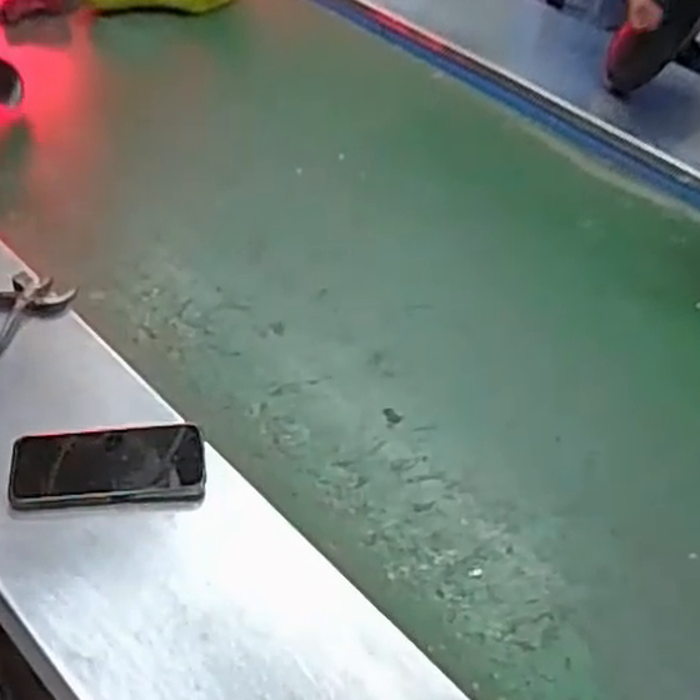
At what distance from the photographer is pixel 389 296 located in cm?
104.6

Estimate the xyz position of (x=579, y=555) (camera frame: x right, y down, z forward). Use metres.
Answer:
(0.200, 0.186, 0.800)

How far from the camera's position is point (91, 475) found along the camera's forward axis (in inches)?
29.44

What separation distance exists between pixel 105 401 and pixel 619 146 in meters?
0.79

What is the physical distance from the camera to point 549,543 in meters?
0.80

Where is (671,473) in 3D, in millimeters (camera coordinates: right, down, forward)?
(293, 121, 864)

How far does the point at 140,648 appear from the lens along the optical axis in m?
0.64

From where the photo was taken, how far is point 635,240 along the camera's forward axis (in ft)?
3.89

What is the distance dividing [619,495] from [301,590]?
32.8 centimetres

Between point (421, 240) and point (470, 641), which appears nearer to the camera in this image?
point (470, 641)

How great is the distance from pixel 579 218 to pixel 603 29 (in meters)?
0.50

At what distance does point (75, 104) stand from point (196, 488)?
2.522 ft

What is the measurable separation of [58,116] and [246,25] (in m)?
0.38

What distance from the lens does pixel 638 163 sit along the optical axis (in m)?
1.29

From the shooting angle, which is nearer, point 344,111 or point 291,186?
point 291,186

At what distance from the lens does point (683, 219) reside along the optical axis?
120.4 cm

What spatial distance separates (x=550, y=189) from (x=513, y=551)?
0.59m

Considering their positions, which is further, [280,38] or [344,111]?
[280,38]

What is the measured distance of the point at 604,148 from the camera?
50.77 inches

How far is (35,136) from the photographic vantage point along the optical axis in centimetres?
124.2

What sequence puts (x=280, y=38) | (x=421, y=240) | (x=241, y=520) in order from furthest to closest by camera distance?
(x=280, y=38), (x=421, y=240), (x=241, y=520)

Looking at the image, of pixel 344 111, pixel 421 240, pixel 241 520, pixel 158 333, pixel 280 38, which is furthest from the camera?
pixel 280 38

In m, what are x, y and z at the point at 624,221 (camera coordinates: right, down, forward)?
(0.327, -0.144, 1.202)
